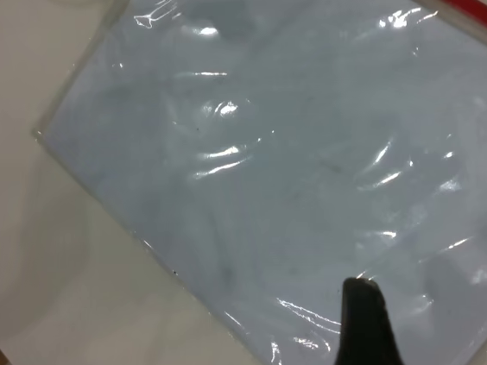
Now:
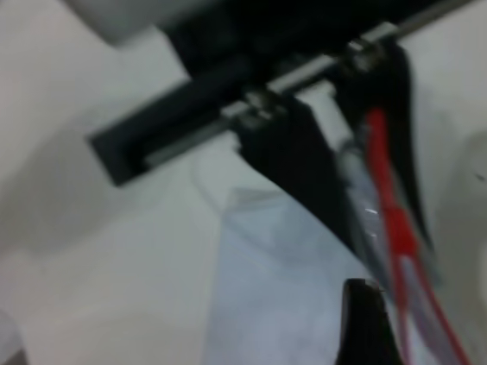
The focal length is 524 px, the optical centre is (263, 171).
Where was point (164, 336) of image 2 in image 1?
[33, 181]
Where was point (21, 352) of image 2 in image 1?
out of view
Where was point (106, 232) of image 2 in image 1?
out of view
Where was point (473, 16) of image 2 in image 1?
out of view
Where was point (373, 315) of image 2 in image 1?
on the gripper
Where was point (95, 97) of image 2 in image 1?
out of view
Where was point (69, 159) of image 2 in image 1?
out of view
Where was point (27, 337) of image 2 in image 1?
out of view
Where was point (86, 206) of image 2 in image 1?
out of view
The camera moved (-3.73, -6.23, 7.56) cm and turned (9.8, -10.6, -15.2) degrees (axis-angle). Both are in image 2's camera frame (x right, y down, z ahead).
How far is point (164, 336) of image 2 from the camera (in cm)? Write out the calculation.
Match in image 1: (33, 181)
Lens distortion: small
With the camera's turn undone = (33, 181) rotated by (-9.8, 10.6, 15.2) degrees = (132, 222)
Disparity in y = 222 - 336 = -114 px
Pixels from centre = 222 - 171 = 51 px
Depth = (focal length × move down - pixels from centre × move ahead) / disparity = (524 × (-6.23) - 51 × 7.56) / (-114) = (-3264.52 - 385.56) / (-114) = -3650.08 / (-114) = 32.0 cm
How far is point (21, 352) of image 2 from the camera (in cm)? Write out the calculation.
Match in image 1: out of view, so can't triangulate
Estimated depth ≈ 37.1 cm
